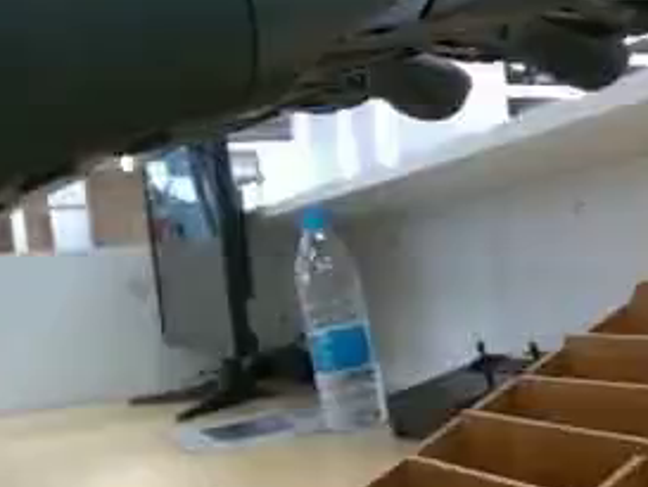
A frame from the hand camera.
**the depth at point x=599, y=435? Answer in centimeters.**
About 26.0 cm from the camera.

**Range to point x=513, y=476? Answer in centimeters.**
Point x=513, y=476 sits about 29.2 cm away.

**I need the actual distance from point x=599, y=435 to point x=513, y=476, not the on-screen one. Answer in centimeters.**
It comes to 4.0 cm.

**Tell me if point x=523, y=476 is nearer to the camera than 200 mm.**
No

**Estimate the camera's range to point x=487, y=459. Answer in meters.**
It's 0.302 m away.

